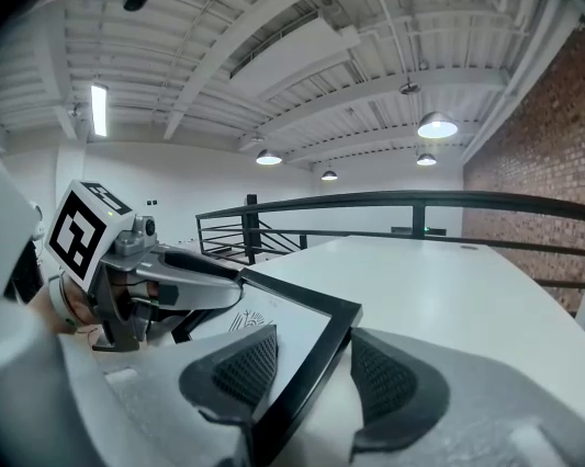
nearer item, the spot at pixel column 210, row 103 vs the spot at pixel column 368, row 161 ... The spot at pixel column 210, row 103.
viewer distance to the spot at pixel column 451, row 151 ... 355 cm.
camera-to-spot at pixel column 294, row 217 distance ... 531 cm.
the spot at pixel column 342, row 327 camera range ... 10 cm.
